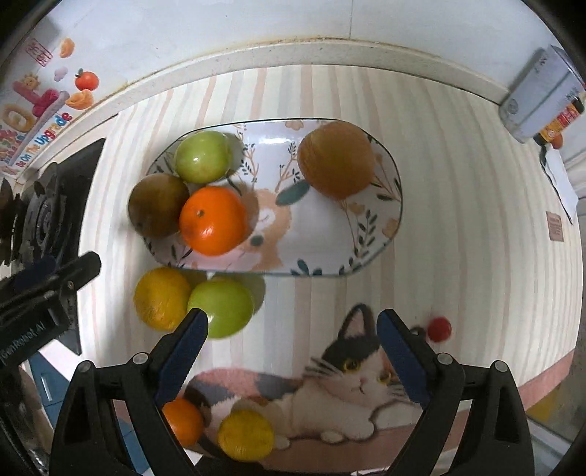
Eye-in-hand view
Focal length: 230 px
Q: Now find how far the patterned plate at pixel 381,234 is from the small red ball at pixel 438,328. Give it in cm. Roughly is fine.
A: It's about 11cm.
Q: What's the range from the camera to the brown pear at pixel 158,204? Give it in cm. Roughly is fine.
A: The camera is 17cm from the brown pear at pixel 158,204.
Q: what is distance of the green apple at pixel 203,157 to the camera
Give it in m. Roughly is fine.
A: Its depth is about 0.18m.
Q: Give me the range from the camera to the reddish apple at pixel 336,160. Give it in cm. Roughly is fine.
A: Roughly 16cm.
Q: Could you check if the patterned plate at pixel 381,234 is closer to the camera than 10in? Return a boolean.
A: True
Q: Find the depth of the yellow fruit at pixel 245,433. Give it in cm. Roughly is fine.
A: 16cm.
